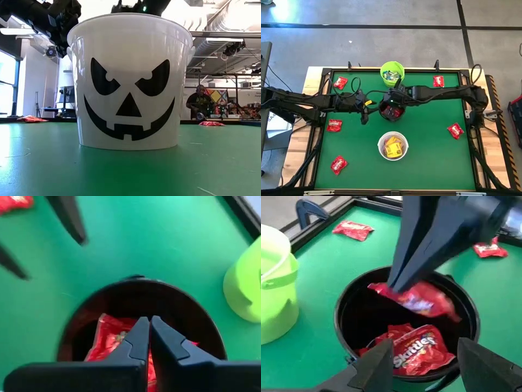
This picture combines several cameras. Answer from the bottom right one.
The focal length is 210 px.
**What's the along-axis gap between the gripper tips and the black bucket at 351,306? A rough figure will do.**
12 cm

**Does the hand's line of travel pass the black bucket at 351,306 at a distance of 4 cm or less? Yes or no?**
no

